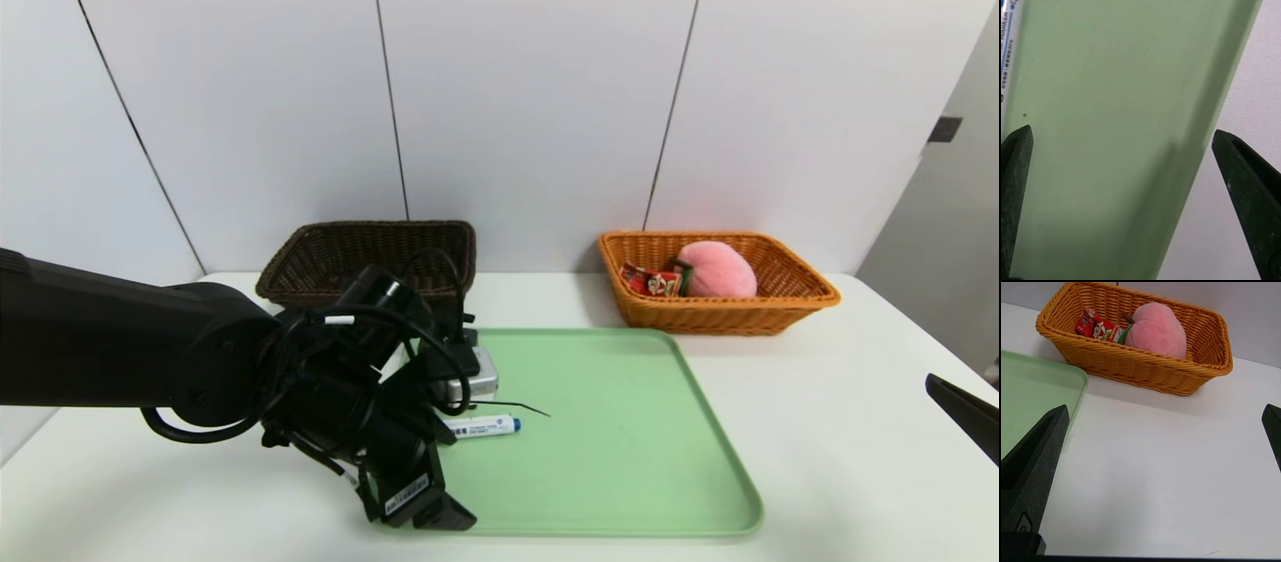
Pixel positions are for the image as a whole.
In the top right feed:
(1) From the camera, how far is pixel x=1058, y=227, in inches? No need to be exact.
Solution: 6 inches.
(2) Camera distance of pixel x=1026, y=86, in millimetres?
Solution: 132 millimetres.
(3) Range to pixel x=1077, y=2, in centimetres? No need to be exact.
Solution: 13 centimetres.
